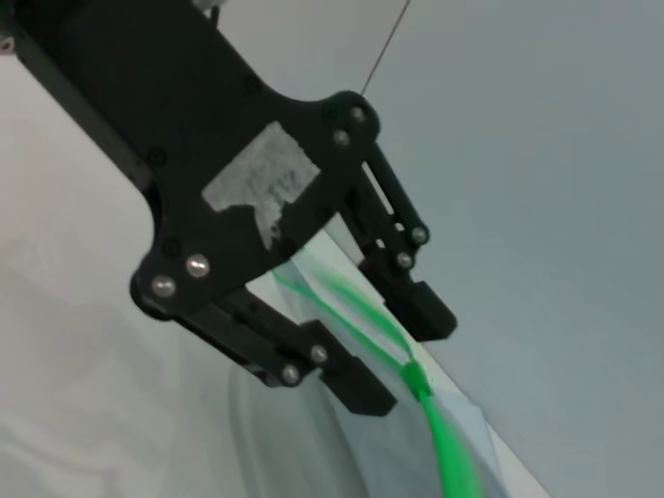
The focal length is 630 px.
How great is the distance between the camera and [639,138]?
1.281ft

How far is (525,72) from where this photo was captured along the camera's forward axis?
45.1cm

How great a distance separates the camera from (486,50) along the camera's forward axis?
18.80 inches

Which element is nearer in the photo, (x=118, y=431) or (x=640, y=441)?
(x=118, y=431)

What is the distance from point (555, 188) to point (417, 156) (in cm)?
13.1

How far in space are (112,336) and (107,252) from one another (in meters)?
0.08

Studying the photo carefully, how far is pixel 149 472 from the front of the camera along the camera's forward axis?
0.29m

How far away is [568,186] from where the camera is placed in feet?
1.40

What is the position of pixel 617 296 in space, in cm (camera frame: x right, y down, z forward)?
(17.6, 2.9, 40.0)

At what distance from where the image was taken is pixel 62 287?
1.205 feet

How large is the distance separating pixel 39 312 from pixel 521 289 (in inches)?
12.31

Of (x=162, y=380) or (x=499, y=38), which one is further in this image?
(x=499, y=38)

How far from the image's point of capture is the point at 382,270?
0.20 metres

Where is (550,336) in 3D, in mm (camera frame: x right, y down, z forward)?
(145, 59, 435)

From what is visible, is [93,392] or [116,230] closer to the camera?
[93,392]

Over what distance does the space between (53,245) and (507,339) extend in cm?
31.6

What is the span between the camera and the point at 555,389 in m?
0.43
